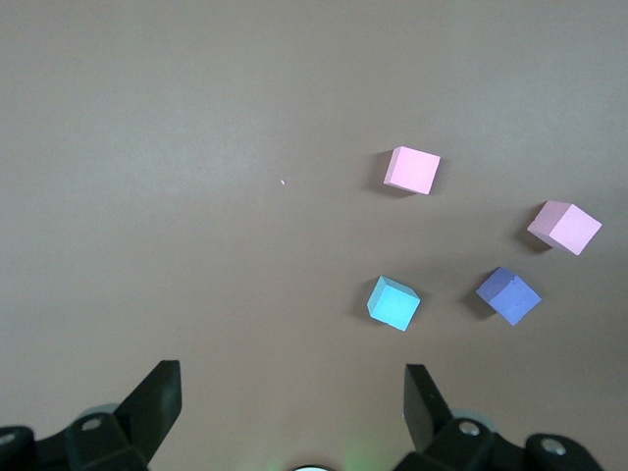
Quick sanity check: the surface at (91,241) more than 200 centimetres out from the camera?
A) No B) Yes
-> A
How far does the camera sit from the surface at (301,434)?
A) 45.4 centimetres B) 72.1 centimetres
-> B
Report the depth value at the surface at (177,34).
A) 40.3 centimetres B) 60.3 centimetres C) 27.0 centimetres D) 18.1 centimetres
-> B
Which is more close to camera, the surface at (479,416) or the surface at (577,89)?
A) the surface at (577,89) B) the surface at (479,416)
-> A
